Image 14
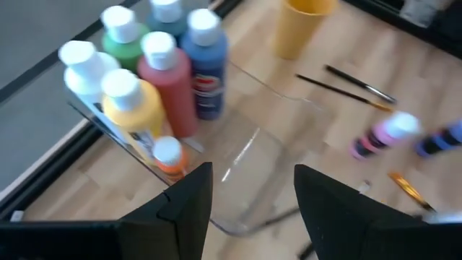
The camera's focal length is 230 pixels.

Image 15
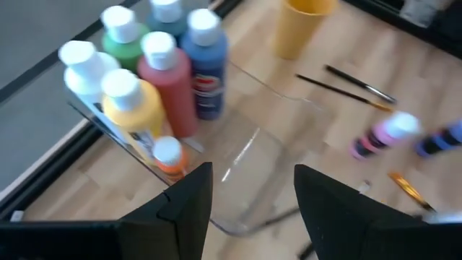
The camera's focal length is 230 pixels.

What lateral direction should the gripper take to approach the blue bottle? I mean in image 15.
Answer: right
